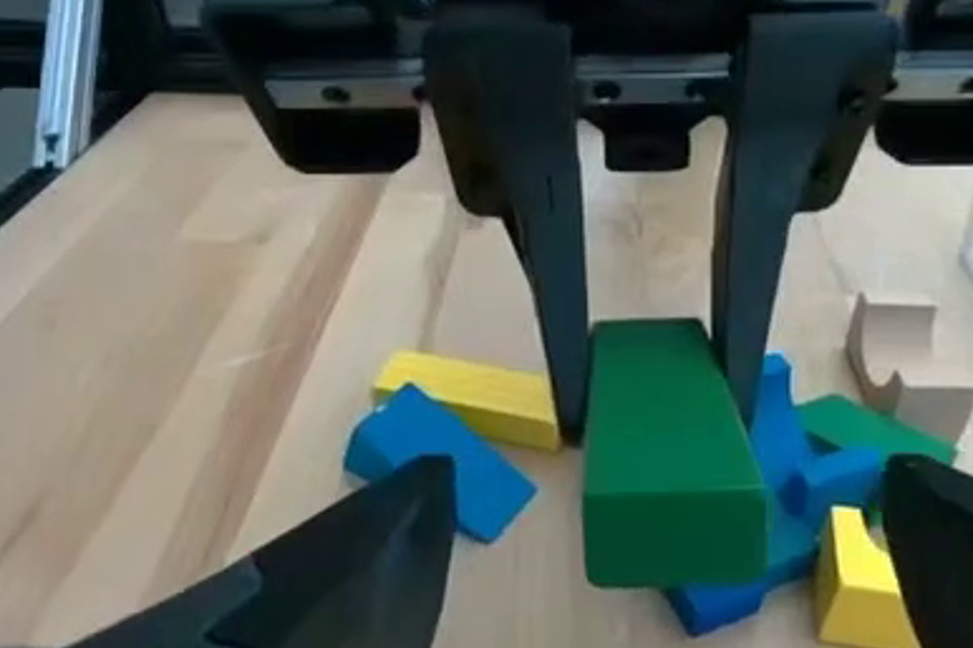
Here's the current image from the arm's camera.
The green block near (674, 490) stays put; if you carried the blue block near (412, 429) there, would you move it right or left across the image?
right
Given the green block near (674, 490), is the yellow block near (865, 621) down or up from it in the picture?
down
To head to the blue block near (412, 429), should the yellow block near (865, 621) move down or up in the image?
up
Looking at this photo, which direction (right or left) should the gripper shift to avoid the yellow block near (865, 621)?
left
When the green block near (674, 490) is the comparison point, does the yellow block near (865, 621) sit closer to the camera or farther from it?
farther
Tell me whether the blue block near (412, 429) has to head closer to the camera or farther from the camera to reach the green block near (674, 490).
closer
